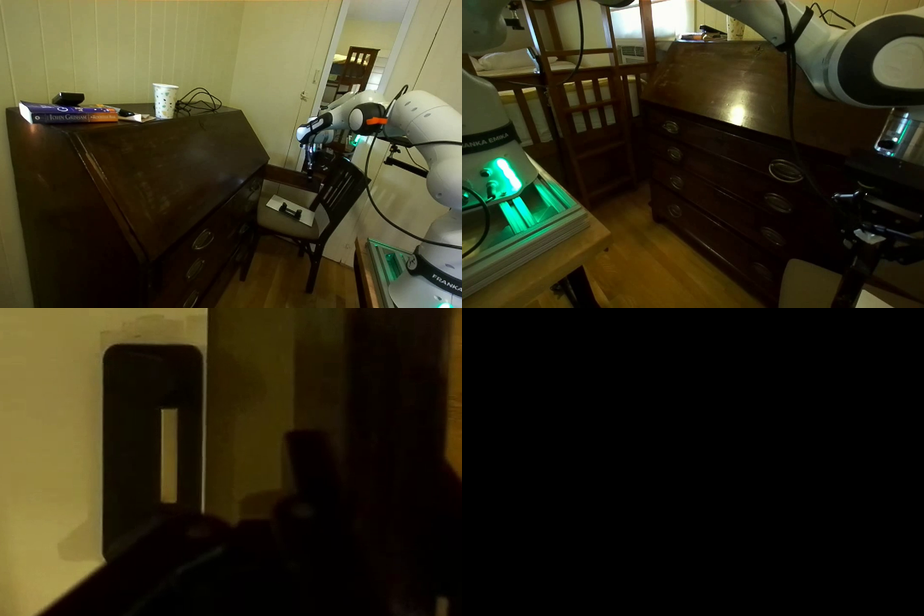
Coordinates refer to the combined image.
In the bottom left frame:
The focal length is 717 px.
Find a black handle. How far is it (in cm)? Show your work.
Position in the image: (131, 444)
Edges: (102, 451), (203, 451)
Apparent span = 203 − 102 = 101 px
True span ≈ 6.0 cm
Distance = focal length × true span ÷ apparent span = 717 × 6.0 ÷ 101 = 42.6 cm
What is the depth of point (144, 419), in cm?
42.6
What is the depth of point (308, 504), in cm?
12.9
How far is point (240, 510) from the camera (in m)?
0.447
